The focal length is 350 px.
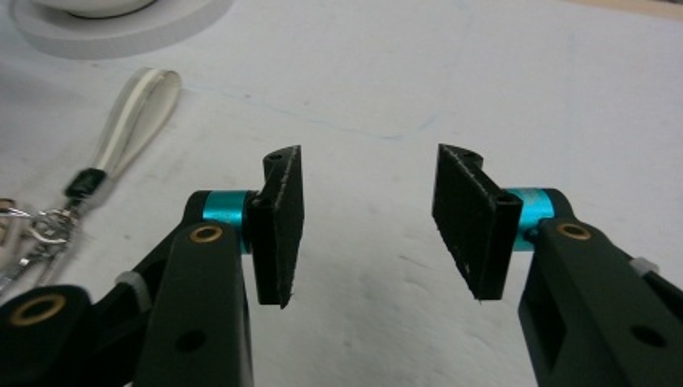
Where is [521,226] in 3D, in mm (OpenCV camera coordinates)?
(42, 8, 81)

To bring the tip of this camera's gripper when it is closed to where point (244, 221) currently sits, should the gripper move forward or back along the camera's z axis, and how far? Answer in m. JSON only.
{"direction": "back", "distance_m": 0.030}

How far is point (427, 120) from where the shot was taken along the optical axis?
202 mm

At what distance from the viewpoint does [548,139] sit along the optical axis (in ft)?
0.630

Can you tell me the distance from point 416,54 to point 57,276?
23.7 centimetres

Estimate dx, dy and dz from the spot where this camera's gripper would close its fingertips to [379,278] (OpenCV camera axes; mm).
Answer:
(7, 29, 35)

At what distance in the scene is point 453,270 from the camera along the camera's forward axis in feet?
0.487

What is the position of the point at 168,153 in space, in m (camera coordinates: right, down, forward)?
(-0.094, -0.021, 0.190)

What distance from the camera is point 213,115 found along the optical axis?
0.681ft

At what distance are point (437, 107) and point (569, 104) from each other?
80mm

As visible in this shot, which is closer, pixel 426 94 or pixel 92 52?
pixel 426 94

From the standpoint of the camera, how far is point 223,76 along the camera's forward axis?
230mm

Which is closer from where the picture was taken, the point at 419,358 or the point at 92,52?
the point at 419,358

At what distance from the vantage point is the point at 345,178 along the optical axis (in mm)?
178

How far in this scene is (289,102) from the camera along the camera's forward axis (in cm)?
21.3

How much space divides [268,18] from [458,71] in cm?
15.1

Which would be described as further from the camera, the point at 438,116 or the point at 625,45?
the point at 625,45

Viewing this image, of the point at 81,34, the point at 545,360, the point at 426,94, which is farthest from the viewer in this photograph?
the point at 81,34

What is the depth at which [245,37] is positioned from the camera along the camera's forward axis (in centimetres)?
25.6

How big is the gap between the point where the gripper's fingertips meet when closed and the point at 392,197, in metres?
0.061

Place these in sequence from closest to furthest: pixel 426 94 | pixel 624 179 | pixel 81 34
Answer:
pixel 624 179
pixel 426 94
pixel 81 34

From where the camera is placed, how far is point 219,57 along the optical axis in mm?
243

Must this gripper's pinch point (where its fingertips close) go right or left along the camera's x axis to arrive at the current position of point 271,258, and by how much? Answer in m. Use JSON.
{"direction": "left", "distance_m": 0.025}

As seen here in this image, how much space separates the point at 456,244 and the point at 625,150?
0.509 ft

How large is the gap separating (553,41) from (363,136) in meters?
0.167

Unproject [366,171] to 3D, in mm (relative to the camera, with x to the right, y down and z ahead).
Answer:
(13, -11, 181)
